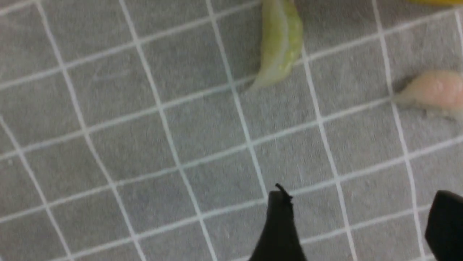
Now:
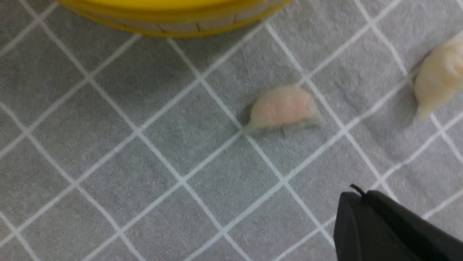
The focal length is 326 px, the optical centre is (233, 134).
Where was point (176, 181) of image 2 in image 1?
[315, 119]
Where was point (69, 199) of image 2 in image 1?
[216, 96]
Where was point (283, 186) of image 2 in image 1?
[403, 161]
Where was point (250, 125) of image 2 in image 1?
[402, 94]
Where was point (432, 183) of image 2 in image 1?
out of view
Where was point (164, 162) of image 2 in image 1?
[313, 97]
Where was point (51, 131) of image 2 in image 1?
[230, 27]
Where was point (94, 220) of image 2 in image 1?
[229, 124]
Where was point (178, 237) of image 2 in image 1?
[293, 170]
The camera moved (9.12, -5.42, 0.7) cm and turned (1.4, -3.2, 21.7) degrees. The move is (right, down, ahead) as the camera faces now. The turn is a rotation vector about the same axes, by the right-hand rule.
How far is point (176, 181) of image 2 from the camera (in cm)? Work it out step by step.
In image 1: (315, 119)
Lens distortion: small
Corrected for the turn = (315, 119) rotated by (-1.4, 3.2, -21.7) degrees = (324, 94)
Disparity in x = 324 - 176 = 148 px
Pixels from centre = 324 - 233 = 91 px
Depth = (focal length × move right - pixels from centre × move ahead) / disparity = (326 × 9.12 - 91 × 0.7) / 148 = (2973.12 - 63.7) / 148 = 2909.42 / 148 = 19.7 cm
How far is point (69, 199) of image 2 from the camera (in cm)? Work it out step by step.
In image 1: (216, 96)
Lens distortion: small
Corrected for the turn = (216, 96) rotated by (-1.4, 3.2, -21.7) degrees = (223, 109)
Disparity in x = 223 - 69 = 154 px
Pixels from centre = 223 - 233 = -10 px
Depth = (focal length × move right - pixels from centre × move ahead) / disparity = (326 × 9.12 - (-10) × 0.7) / 154 = (2973.12 - (-7)) / 154 = 2980.12 / 154 = 19.4 cm
